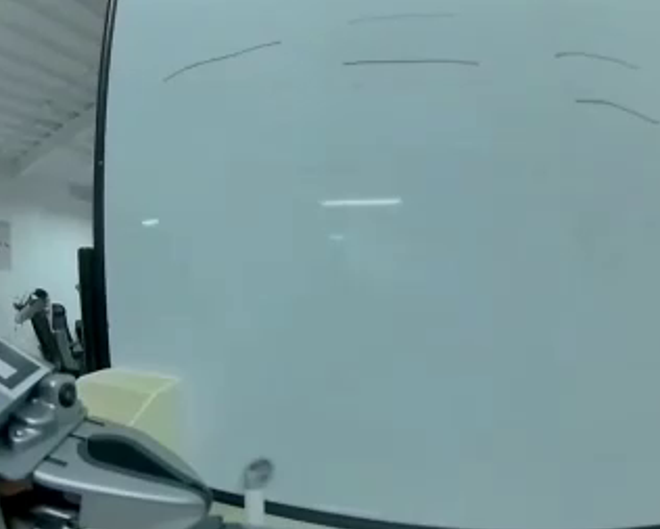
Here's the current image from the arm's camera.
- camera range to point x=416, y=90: 367 mm.
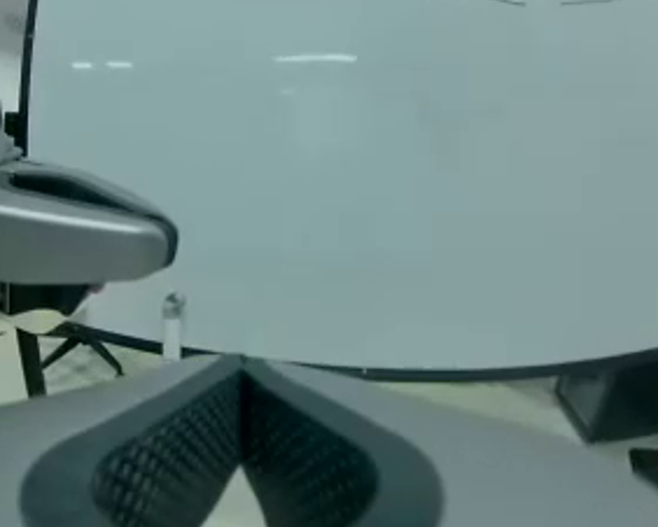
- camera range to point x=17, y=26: 2339 mm.
